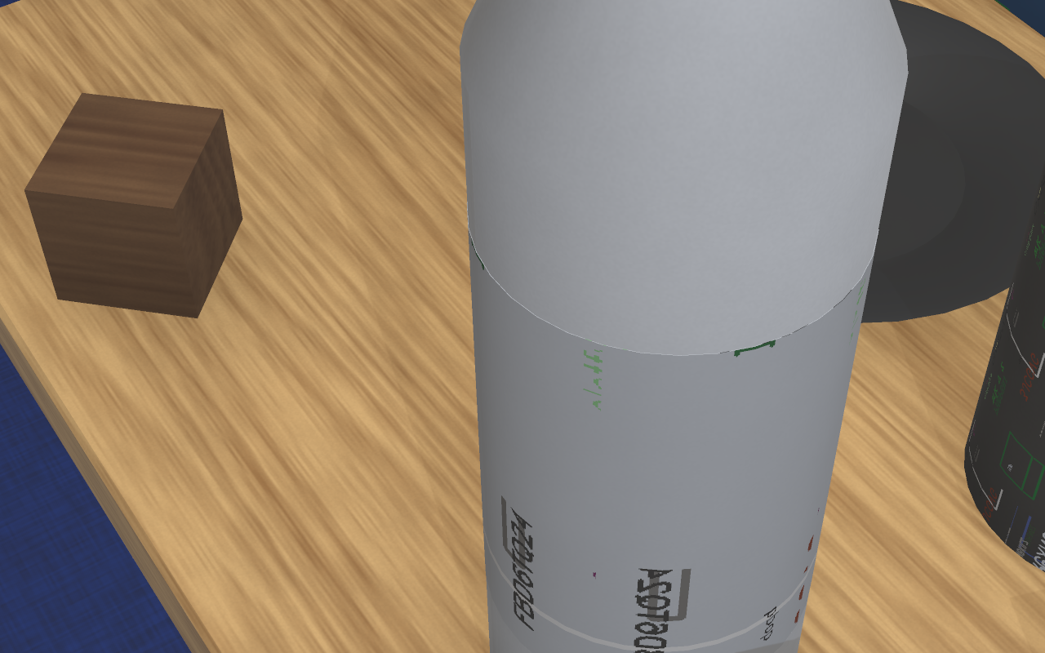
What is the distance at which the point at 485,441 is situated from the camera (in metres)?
0.34

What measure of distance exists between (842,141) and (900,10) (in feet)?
1.09

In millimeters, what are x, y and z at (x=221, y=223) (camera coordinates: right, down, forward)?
(-92, -31, 513)

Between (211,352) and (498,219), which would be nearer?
(498,219)

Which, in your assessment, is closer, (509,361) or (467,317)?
(509,361)

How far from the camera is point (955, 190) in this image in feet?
1.74

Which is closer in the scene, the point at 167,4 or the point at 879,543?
the point at 879,543

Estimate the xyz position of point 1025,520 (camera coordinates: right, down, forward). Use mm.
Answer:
(127, 49, 424)

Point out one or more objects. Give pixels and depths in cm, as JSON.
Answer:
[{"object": "block", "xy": [136, 204], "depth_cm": 47.2}]

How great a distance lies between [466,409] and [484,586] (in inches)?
2.39

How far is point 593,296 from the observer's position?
282 mm

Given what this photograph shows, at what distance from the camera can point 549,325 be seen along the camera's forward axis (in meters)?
0.29

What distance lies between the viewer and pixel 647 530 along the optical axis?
0.32 m

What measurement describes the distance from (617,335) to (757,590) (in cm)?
8.7

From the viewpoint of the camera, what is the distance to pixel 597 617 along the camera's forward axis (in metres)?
0.35

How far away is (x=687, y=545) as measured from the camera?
1.073 ft

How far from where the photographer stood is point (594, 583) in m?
0.34

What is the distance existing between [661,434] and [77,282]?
256 millimetres
